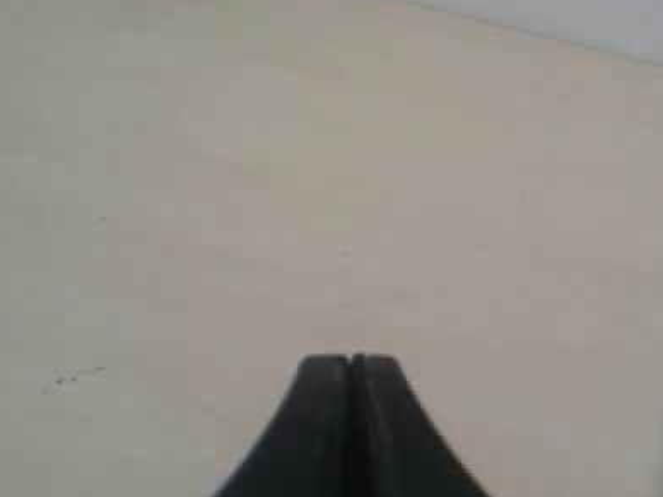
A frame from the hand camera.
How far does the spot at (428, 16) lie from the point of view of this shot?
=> 64.3 cm
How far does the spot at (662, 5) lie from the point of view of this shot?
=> 63.9 cm
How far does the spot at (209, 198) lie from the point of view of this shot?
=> 41.2 cm
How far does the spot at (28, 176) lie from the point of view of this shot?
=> 39.8 cm
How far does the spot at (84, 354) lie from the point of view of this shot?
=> 32.5 cm
